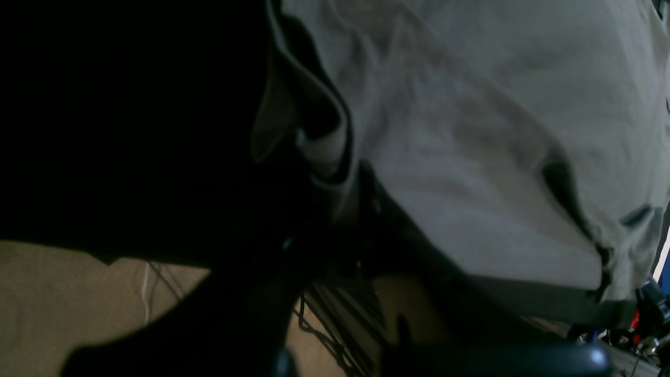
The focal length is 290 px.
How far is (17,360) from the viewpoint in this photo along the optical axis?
669 mm

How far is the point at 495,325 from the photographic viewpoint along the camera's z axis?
0.054 m

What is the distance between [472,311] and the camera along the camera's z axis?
0.056 m
